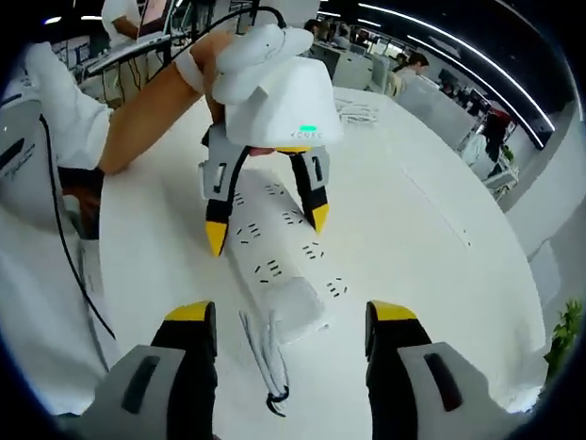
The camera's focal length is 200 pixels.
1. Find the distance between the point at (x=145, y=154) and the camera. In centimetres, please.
Roughly 27.2 centimetres from the viewpoint.
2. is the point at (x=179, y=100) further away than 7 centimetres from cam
yes
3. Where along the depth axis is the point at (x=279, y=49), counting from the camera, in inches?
The depth is 2.6 inches.
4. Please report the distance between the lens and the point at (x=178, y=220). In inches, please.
The depth is 8.6 inches.
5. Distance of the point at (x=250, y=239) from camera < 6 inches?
no
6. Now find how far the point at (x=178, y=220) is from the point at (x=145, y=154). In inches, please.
They're about 7.1 inches apart.
